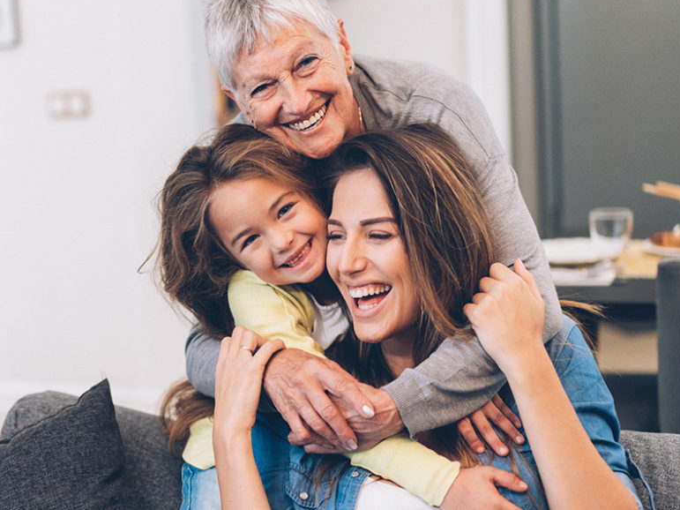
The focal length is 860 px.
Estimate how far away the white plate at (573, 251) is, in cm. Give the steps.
Endpoints: (544, 252), (601, 250)
Physical span ≈ 16.3 cm
Span in pixels = √((601 - 544)² + (252 - 250)²) = 57 px
Depth = focal length × physical span / span in pixels = 860 × 16.3 / 57 = 245.9 cm
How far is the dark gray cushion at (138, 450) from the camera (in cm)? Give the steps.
Endpoints: (7, 413), (180, 500)
Physical span ≈ 34.2 cm
Span in pixels = √((180 - 7)² + (500 - 413)²) = 194 px
Depth = focal length × physical span / span in pixels = 860 × 34.2 / 194 = 151.6 cm
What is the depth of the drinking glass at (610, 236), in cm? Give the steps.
Endpoints: (612, 207), (612, 260)
Physical span ≈ 15.3 cm
Span in pixels = 260 - 207 = 53 px
Depth = focal length × physical span / span in pixels = 860 × 15.3 / 53 = 248.3 cm
